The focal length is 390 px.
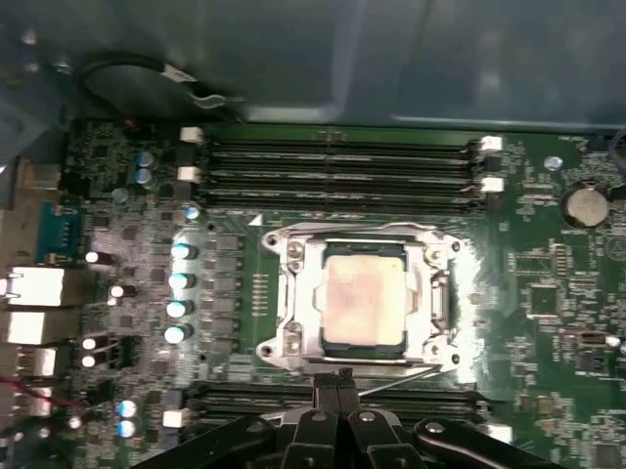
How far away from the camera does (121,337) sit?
0.188 meters

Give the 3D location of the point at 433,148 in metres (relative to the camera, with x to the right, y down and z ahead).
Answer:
(0.064, -0.047, 0.201)

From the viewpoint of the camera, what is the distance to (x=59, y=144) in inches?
7.92

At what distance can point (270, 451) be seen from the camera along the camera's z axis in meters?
0.100

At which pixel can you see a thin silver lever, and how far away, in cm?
(397, 382), 18.9 cm

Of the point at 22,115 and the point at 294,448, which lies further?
the point at 22,115

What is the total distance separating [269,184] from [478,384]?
0.145 metres

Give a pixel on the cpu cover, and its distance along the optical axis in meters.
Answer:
(434, 293), 0.191 meters

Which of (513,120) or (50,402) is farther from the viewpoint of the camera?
(513,120)

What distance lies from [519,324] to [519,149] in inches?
3.62

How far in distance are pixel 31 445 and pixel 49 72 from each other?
0.168 metres

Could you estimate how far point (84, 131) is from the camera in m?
0.208

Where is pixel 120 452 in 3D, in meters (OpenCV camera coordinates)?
(-0.094, 0.106, 0.189)

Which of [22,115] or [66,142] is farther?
[66,142]

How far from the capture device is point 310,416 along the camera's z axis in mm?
108

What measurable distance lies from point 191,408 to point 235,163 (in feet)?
0.398

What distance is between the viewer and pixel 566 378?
7.53 inches

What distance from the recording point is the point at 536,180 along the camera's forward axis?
0.664 ft

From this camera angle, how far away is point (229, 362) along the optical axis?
0.193 metres
